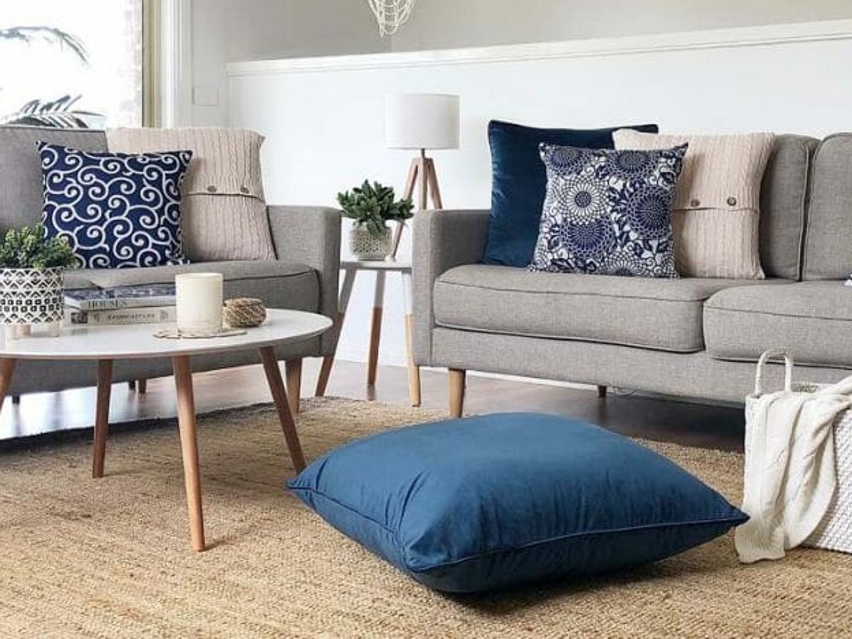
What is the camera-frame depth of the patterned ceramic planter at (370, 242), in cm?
447.7
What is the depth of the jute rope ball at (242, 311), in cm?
277.9
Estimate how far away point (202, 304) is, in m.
2.68
